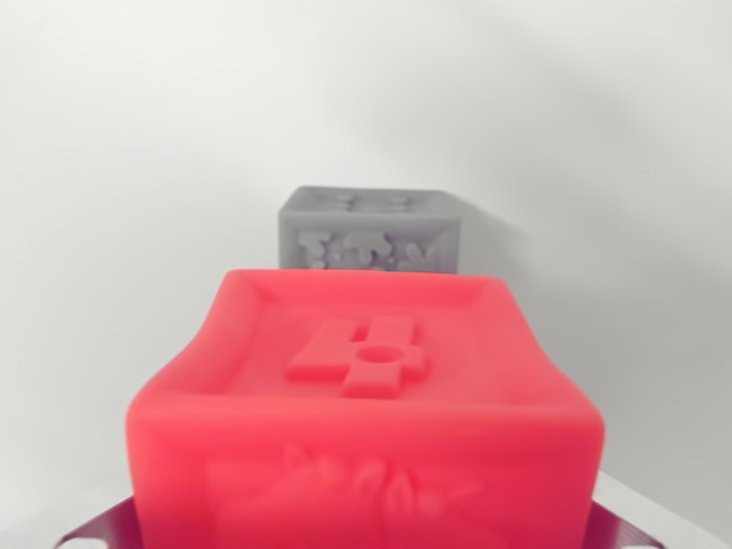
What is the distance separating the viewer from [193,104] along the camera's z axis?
0.216 metres

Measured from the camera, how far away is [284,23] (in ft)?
0.681

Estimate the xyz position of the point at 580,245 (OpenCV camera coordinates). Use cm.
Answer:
(8.4, -1.2, 22.8)

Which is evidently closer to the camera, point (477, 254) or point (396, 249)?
point (396, 249)

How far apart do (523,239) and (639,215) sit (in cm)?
4.4

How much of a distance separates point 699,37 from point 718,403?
0.147 m

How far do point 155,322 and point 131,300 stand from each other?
0.042ft

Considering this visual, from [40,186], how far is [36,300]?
4.7cm

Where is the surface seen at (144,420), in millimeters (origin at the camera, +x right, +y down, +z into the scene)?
(-26, 17, 69)

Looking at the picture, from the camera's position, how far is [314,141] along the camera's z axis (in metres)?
0.219

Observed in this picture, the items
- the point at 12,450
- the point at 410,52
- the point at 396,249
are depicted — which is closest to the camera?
the point at 396,249

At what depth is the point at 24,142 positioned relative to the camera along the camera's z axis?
221 mm

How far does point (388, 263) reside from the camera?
0.584ft

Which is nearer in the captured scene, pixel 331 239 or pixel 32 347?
pixel 331 239

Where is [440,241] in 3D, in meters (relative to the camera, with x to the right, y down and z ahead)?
(0.022, -0.010, 0.175)

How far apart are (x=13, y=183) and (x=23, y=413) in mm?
98

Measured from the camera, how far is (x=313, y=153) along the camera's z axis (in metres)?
0.220

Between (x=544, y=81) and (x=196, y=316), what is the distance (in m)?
0.161

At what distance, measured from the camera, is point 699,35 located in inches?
8.11

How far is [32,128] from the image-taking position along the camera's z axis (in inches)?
8.64

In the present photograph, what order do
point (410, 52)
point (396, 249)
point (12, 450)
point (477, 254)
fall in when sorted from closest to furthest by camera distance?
1. point (396, 249)
2. point (410, 52)
3. point (477, 254)
4. point (12, 450)

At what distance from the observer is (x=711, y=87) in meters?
0.211
